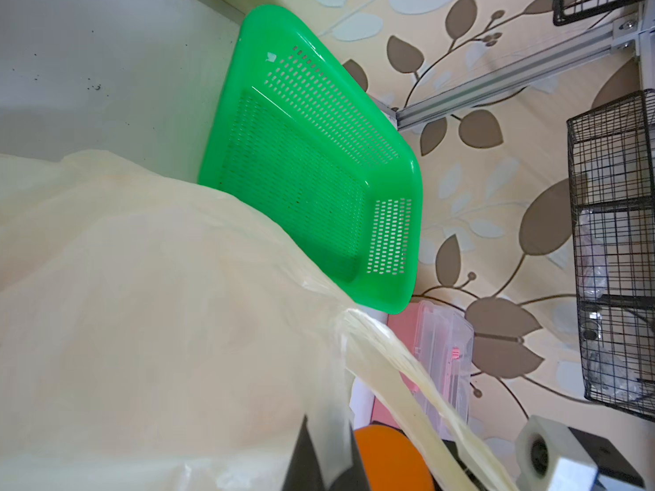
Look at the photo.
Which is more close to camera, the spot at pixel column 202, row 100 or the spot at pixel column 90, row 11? The closer one is the spot at pixel column 90, row 11.
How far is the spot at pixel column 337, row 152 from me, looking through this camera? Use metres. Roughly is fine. It's about 0.50 metres away.
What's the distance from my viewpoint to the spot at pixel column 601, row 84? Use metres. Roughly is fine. 0.50 metres or so.
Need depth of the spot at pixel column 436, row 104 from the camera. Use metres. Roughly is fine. Approximately 0.66 metres.
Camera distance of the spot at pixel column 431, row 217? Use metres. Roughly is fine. That's 0.69 metres.
